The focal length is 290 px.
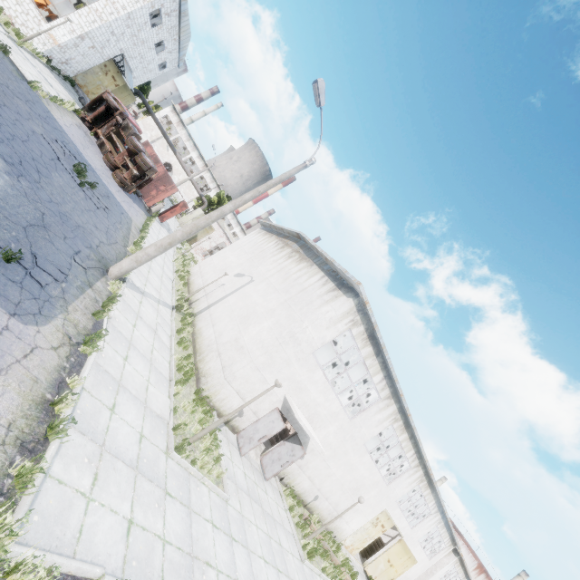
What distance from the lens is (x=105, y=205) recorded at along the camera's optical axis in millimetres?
14617

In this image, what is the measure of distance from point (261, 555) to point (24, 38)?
2955 centimetres

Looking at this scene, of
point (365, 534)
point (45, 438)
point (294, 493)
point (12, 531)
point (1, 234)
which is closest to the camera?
point (12, 531)

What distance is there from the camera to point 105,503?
511 cm

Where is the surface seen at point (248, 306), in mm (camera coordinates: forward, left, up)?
(15812, 2248, -914)

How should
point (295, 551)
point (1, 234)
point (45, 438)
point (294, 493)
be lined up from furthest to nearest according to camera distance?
point (294, 493) > point (295, 551) > point (1, 234) > point (45, 438)

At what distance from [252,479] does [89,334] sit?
8994 millimetres

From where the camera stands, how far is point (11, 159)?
8.83 metres

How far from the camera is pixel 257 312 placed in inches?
589

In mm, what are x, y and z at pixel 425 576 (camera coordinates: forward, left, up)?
(29500, -13782, -29177)

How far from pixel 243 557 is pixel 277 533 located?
391cm

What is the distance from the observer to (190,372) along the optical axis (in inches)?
466

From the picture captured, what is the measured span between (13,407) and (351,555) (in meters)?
26.1

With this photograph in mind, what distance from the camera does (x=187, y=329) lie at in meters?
15.4

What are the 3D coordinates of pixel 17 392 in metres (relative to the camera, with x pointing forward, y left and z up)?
(4.68, 4.39, -1.66)

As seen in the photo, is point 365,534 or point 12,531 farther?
point 365,534

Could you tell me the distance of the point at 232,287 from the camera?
1872cm

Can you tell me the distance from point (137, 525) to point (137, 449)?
1.56 meters

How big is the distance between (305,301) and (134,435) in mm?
8788

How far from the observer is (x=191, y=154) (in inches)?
2383

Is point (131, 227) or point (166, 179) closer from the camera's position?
point (131, 227)

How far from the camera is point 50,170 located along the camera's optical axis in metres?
11.0
